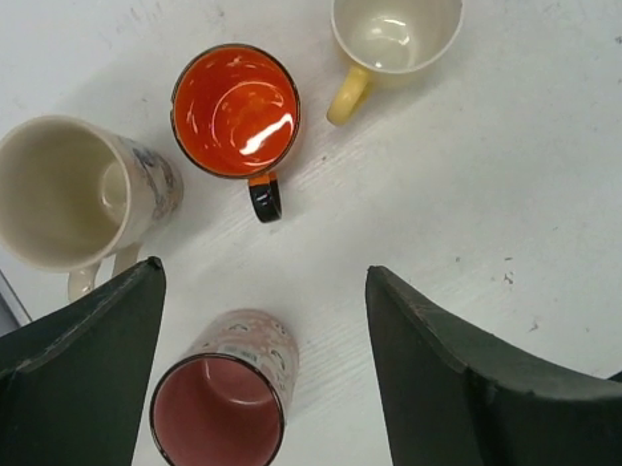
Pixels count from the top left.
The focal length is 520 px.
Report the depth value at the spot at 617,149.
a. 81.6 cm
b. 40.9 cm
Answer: b. 40.9 cm
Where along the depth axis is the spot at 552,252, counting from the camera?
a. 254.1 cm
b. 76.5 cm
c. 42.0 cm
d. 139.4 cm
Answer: c. 42.0 cm
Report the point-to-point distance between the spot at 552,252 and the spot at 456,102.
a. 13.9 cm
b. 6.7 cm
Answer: a. 13.9 cm
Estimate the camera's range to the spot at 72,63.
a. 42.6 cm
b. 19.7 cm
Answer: a. 42.6 cm
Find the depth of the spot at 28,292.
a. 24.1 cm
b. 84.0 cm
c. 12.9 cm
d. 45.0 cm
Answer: d. 45.0 cm
